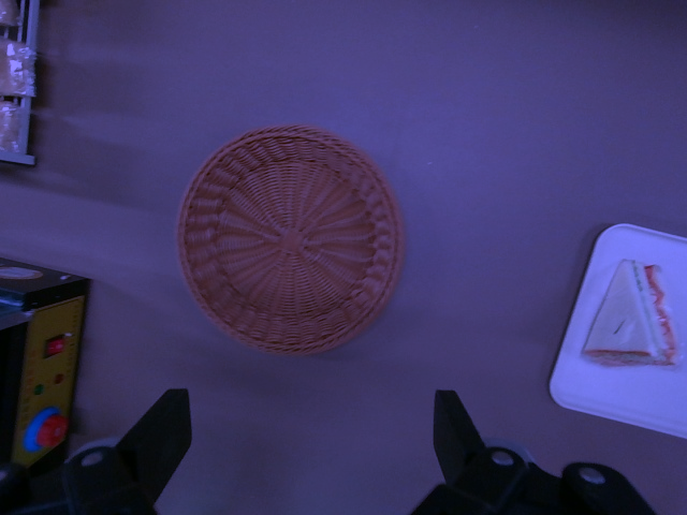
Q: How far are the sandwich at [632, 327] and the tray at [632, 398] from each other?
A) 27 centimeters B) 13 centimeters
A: B) 13 centimeters
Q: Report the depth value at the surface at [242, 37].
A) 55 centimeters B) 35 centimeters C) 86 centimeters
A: A) 55 centimeters
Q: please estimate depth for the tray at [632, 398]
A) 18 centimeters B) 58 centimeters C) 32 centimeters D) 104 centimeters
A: B) 58 centimeters
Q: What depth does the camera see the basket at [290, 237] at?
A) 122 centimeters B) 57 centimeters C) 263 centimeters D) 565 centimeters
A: B) 57 centimeters
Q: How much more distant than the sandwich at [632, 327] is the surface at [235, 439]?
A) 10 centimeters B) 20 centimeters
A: A) 10 centimeters
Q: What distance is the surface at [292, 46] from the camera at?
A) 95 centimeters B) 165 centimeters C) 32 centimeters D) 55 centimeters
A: D) 55 centimeters
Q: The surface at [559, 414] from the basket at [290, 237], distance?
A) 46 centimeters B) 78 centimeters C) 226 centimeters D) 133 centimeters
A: A) 46 centimeters
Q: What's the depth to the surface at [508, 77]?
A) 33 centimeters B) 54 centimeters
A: B) 54 centimeters
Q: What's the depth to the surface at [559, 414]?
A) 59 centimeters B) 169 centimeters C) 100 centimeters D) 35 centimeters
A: A) 59 centimeters
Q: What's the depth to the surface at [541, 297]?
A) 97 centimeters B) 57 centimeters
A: B) 57 centimeters
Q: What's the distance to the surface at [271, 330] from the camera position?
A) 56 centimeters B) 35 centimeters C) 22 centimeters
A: A) 56 centimeters
